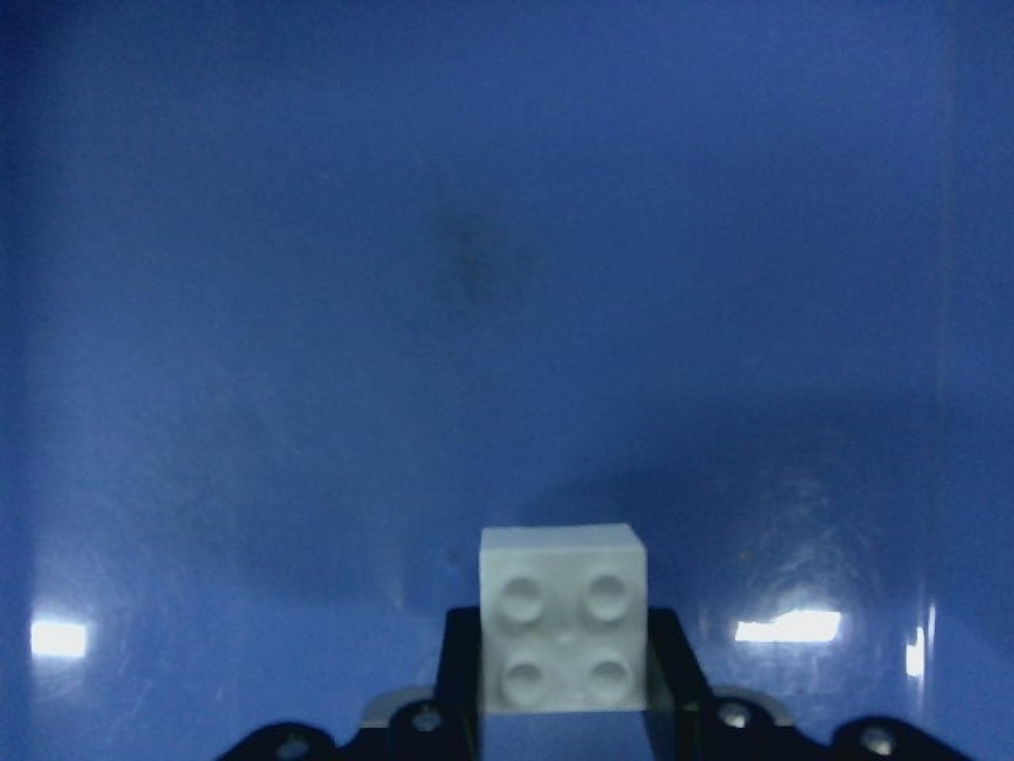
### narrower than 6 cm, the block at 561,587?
Yes.

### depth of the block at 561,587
14.5 cm.

